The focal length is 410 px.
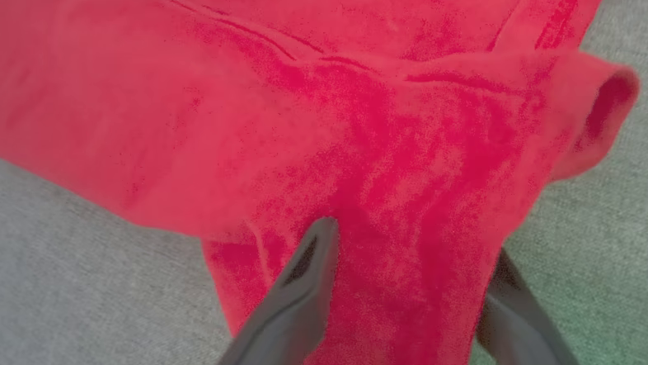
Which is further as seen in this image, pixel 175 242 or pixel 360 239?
pixel 175 242

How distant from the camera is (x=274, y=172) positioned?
0.432ft

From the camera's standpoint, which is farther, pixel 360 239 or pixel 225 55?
pixel 225 55

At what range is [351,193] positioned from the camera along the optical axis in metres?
0.123

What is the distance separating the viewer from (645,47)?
0.118 metres

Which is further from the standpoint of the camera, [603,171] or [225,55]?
[225,55]

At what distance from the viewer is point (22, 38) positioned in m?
0.187

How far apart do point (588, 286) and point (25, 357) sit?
7.69 inches

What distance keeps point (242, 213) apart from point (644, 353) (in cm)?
12.2

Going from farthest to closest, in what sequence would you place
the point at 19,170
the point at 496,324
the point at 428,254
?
the point at 19,170 > the point at 428,254 > the point at 496,324

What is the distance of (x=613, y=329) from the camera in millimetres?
104

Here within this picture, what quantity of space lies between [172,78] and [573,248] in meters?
0.145

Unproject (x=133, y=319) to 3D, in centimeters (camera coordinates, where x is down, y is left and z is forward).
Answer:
(4.6, 6.4, 15.4)

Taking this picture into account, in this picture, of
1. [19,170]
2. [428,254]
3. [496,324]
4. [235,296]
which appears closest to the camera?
[496,324]

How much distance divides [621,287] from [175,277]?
0.141 m

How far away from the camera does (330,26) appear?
0.154 meters

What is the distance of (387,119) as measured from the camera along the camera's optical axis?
0.117 metres

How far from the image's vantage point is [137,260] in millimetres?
158

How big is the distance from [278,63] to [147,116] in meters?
0.051

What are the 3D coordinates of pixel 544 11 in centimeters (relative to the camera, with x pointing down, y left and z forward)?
(-5.7, -7.4, 12.4)

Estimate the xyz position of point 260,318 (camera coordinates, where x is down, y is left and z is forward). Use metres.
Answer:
(0.025, 0.011, 0.080)

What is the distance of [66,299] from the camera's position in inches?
6.53

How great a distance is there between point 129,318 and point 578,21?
18.2 centimetres
